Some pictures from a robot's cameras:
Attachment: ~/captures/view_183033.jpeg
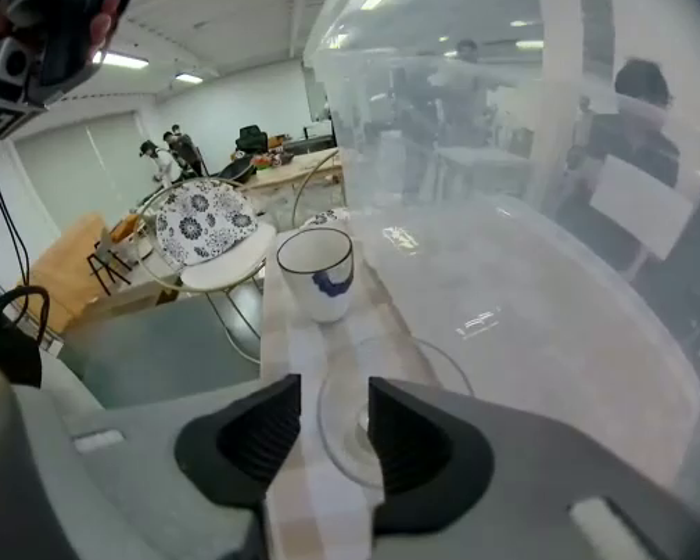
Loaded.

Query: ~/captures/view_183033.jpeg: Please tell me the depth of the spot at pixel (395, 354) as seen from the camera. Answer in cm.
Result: It's about 22.5cm away.
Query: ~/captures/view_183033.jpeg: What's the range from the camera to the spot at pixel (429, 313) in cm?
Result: That's 26.0cm.
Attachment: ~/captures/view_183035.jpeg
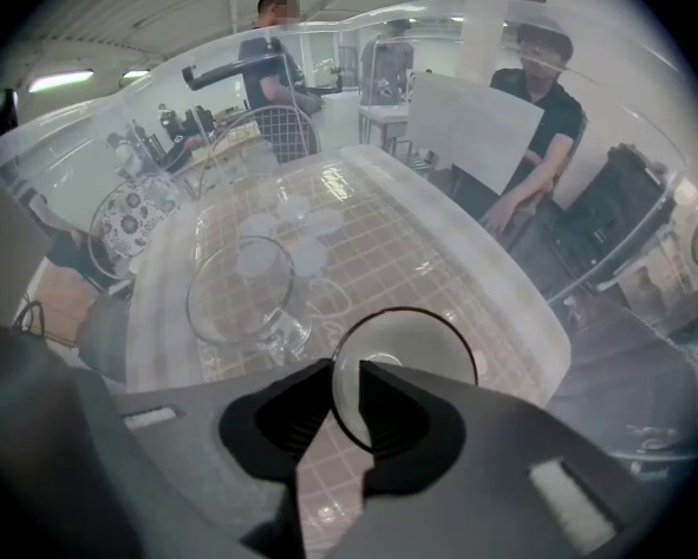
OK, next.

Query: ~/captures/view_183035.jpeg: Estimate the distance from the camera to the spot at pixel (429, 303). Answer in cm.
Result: I'd say 21.8cm.
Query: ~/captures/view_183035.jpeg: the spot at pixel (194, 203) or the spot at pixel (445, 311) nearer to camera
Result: The spot at pixel (445, 311) is nearer.
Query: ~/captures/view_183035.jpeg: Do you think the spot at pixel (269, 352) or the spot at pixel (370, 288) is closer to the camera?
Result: The spot at pixel (269, 352) sits closer.
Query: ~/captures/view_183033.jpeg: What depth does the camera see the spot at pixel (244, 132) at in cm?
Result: 258.7cm, roughly.
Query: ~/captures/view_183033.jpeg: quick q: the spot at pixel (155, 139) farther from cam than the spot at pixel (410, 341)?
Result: yes
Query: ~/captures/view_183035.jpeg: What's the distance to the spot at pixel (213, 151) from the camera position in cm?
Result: About 25.7cm.
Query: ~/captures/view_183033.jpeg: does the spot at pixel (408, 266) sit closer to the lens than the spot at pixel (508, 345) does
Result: no
